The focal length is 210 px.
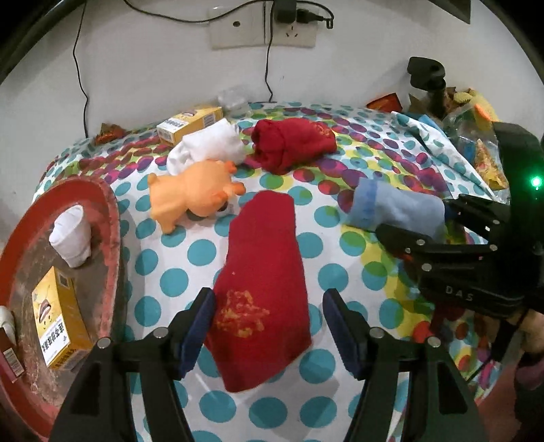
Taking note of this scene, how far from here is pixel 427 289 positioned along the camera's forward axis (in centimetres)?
9.7

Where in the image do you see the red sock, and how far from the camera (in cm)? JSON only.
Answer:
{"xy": [264, 286], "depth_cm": 10.6}

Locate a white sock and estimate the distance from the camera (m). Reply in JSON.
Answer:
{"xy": [207, 150], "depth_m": 0.177}

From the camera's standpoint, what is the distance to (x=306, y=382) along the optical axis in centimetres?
10.9

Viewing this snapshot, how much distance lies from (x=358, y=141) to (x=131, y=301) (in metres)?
0.32

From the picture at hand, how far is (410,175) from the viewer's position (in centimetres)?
22.1

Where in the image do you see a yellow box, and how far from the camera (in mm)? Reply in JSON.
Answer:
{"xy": [190, 124], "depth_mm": 234}

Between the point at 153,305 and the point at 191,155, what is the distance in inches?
5.41

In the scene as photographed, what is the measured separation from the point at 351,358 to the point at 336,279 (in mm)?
84

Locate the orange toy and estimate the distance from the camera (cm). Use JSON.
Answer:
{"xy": [194, 194], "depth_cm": 15.0}

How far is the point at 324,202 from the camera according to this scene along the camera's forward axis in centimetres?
19.1

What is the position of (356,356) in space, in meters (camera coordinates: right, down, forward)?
(0.033, 0.046, 0.065)

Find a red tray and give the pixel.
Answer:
(109,218)

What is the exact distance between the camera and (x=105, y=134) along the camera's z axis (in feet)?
0.89

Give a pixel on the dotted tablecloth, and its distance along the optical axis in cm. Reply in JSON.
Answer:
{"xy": [340, 269], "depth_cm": 15.4}

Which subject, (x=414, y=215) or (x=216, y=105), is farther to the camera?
(x=216, y=105)

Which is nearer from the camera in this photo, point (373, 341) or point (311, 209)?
point (373, 341)

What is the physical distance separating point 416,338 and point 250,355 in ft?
0.38

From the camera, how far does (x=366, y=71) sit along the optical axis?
10.76 inches

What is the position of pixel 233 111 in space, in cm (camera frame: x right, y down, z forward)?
(-5.5, -19.3, 28.4)

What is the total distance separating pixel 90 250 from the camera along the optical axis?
150 mm

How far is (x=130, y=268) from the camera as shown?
5.98 inches

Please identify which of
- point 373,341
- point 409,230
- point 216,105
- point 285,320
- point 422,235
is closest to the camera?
point 373,341
